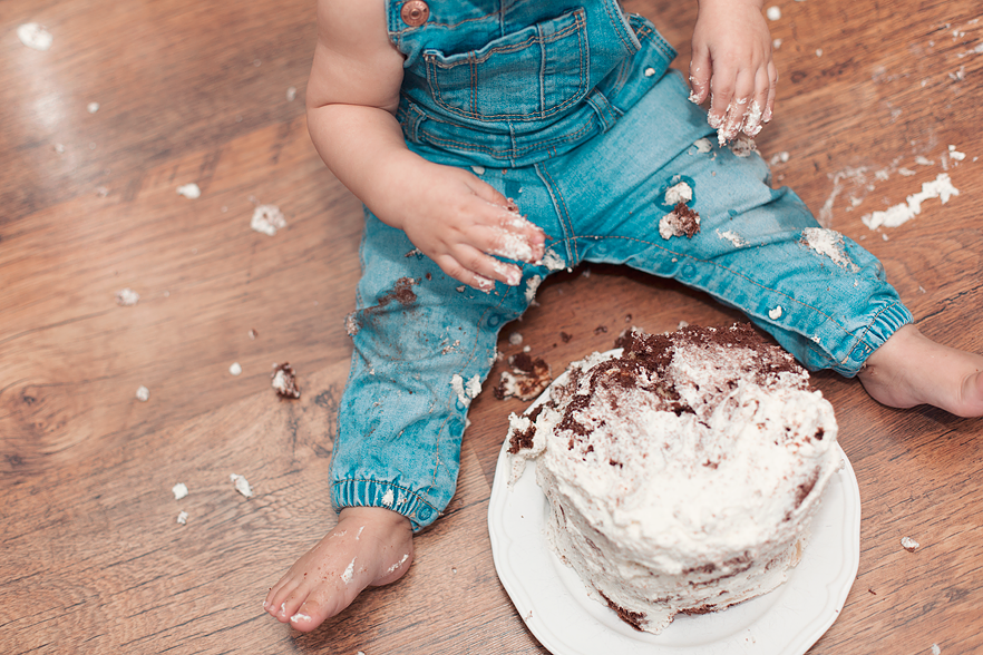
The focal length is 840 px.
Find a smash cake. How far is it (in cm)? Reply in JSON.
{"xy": [681, 468], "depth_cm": 39.0}
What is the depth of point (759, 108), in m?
0.463
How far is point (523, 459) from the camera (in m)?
0.476
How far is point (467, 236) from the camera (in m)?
0.411
